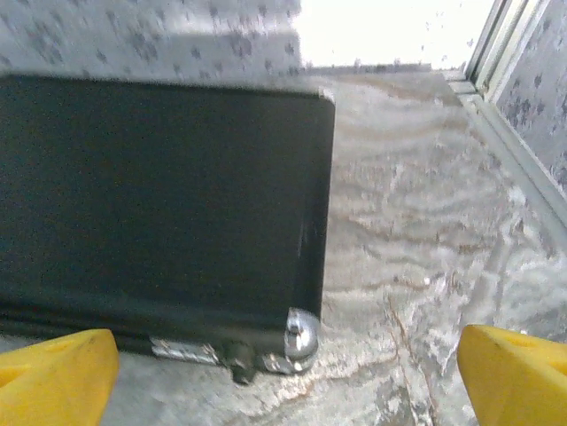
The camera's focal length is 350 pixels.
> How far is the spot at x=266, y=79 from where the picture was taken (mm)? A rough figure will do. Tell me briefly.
The depth of the spot at x=266, y=79 is 418 millimeters.
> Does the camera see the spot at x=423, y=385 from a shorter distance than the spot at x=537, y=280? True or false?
True.
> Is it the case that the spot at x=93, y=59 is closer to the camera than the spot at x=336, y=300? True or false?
False.
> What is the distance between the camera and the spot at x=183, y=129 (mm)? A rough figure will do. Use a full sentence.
The camera's distance to the spot at x=183, y=129 comes out to 229 millimeters.
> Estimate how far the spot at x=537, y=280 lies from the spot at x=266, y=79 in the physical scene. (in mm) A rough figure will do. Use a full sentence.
distance from the spot at x=266, y=79 to the spot at x=537, y=280 is roughly 339 millimeters
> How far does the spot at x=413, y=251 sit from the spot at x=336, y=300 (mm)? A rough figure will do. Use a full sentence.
A straight line from the spot at x=336, y=300 to the spot at x=413, y=251 would be 72 millimeters long.
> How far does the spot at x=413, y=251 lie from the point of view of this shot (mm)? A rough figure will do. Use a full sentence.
The camera's distance to the spot at x=413, y=251 comes out to 256 millimeters.
